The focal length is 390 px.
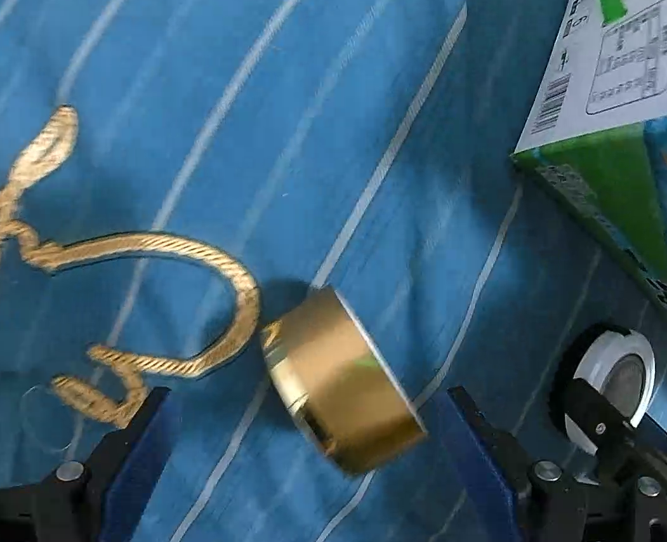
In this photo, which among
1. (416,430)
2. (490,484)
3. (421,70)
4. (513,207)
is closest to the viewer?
(490,484)

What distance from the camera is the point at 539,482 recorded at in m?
0.066

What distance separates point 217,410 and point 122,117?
112mm

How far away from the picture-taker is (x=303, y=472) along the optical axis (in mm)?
144

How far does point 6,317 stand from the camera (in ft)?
0.362

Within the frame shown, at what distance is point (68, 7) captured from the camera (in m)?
0.098

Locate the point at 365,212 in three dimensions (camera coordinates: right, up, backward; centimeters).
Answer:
(1.1, 2.0, -13.2)

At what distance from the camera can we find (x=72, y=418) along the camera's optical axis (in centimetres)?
12.0

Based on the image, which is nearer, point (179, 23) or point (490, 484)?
point (490, 484)

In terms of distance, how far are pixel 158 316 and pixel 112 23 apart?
0.111 meters

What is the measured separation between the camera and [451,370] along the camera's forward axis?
0.154 metres

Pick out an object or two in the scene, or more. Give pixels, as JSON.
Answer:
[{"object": "cardboard box", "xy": [633, 64]}, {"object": "gold round lid", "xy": [342, 379]}]

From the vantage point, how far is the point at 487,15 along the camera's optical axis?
13.6 centimetres

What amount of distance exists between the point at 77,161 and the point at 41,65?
45 mm

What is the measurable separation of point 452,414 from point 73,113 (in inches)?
6.25

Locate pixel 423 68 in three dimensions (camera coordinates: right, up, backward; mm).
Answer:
(35, 76, -130)

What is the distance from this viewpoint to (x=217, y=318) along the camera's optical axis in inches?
5.10

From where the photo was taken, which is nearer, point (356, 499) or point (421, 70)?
point (421, 70)
